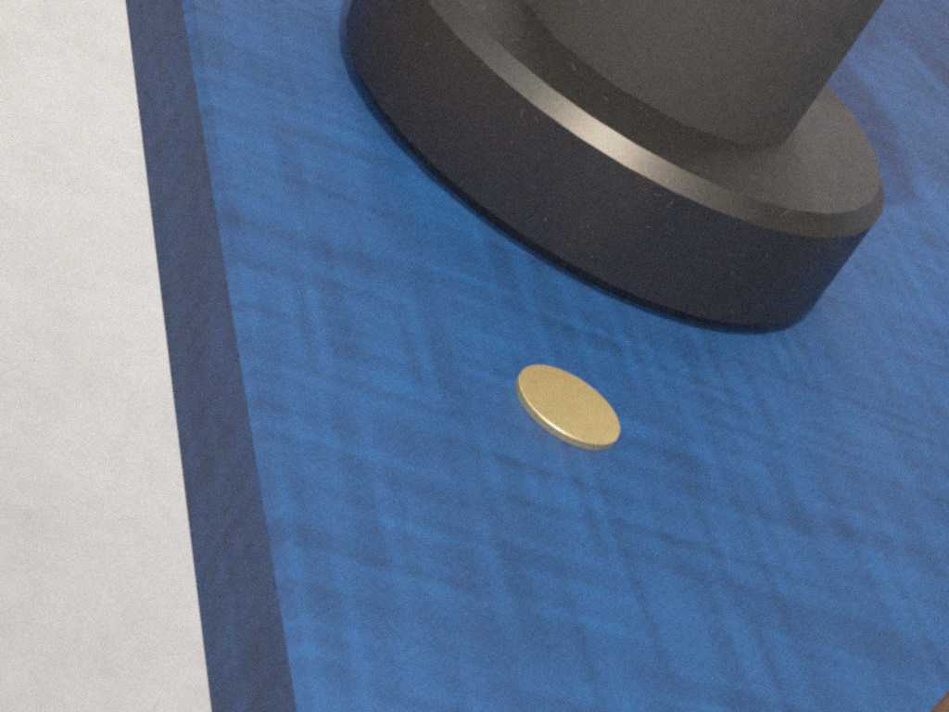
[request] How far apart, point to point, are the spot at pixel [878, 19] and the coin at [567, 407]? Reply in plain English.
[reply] Measured point to point, the spot at pixel [878, 19] and the coin at [567, 407] are 38.5 cm apart.
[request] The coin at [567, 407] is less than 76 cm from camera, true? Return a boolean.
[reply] true
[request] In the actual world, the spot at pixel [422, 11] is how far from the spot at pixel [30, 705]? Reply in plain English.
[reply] The distance separating the spot at pixel [422, 11] and the spot at pixel [30, 705] is roughly 87.6 cm.
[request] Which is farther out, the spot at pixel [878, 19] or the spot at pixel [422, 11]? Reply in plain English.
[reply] Of the spot at pixel [878, 19] and the spot at pixel [422, 11], the one with the larger depth is the spot at pixel [878, 19].
